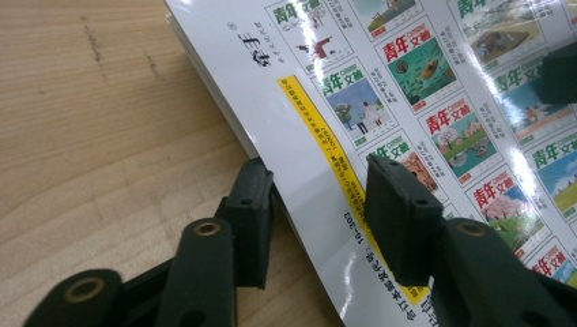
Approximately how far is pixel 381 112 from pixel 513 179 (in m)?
0.078

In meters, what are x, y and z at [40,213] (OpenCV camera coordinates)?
(-0.087, 0.017, 0.102)

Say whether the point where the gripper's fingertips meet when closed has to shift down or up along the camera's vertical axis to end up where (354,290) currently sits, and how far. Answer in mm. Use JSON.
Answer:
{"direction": "down", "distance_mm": 33}

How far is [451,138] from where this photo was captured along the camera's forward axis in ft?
0.486

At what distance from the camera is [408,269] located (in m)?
0.077

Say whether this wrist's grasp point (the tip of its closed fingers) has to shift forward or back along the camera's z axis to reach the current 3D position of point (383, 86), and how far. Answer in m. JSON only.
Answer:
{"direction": "forward", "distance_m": 0.035}

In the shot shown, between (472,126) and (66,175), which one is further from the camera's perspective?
(472,126)

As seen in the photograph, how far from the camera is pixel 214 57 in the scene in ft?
0.347

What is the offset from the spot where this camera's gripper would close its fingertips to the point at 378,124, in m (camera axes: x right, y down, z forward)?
(0.032, -0.026, 0.023)

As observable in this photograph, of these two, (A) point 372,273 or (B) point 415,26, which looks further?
(B) point 415,26

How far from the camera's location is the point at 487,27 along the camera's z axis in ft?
0.537

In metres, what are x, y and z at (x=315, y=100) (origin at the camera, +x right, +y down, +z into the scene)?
(0.011, -0.027, 0.125)

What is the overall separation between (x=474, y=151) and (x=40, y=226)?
0.188 meters

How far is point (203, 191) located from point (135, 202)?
0.083 feet

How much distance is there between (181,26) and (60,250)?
86 millimetres

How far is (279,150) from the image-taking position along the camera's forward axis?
10.0cm

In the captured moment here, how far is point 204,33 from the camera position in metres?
0.108

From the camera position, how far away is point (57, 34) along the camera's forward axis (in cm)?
13.5

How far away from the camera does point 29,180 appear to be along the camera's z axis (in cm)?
10.6

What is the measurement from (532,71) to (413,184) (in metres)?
0.148

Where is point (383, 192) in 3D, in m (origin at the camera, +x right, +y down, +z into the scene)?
(0.028, 0.009, 0.087)

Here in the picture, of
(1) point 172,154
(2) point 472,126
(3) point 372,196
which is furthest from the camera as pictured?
(2) point 472,126

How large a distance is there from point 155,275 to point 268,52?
9.3 cm

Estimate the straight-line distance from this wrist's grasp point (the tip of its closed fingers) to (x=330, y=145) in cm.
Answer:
1.6

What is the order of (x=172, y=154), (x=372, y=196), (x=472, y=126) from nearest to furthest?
1. (x=372, y=196)
2. (x=172, y=154)
3. (x=472, y=126)

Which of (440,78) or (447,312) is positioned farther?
(440,78)

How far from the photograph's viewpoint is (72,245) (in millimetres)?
100
